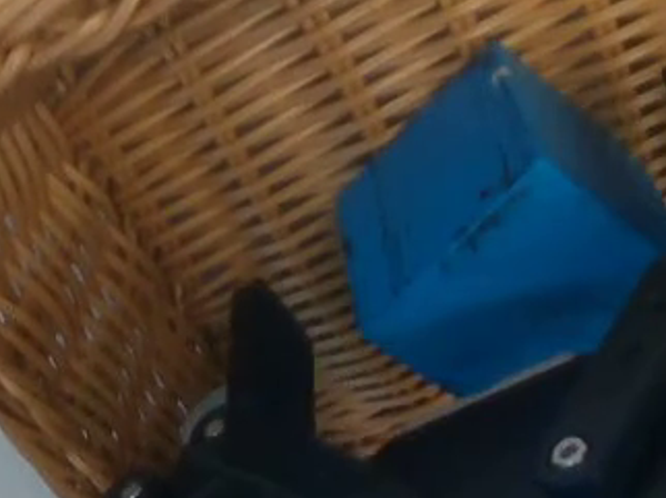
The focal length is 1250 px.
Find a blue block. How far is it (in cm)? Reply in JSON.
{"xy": [503, 242], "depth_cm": 23.2}
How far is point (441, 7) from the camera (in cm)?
25.8
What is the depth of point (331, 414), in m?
0.327
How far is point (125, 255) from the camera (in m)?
0.290
